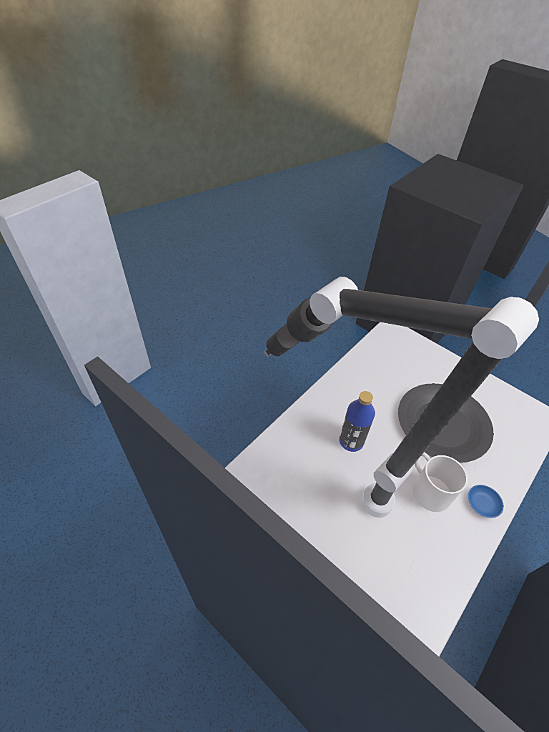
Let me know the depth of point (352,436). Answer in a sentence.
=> Point (352,436) sits about 1045 mm away.
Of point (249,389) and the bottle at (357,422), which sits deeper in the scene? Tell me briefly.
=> Farther: point (249,389)
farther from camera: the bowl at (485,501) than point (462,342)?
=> No.
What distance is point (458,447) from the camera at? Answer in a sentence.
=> That's 1109 mm.
